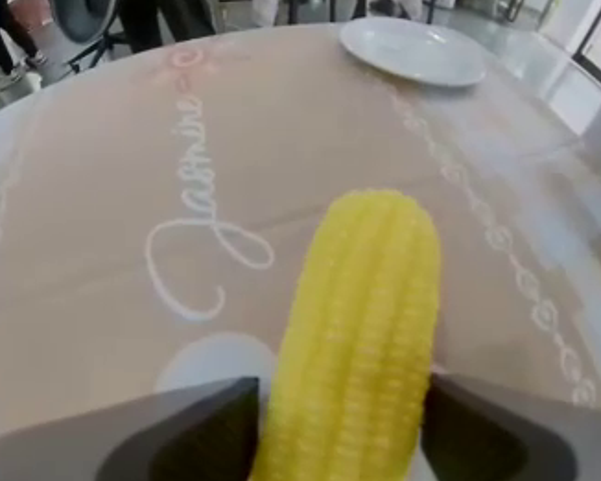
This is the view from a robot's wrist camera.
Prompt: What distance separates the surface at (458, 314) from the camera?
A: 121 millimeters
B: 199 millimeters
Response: A: 121 millimeters

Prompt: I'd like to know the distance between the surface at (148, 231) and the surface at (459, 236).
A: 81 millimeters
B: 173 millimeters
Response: B: 173 millimeters

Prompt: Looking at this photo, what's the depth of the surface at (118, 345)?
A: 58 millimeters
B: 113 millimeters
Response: B: 113 millimeters

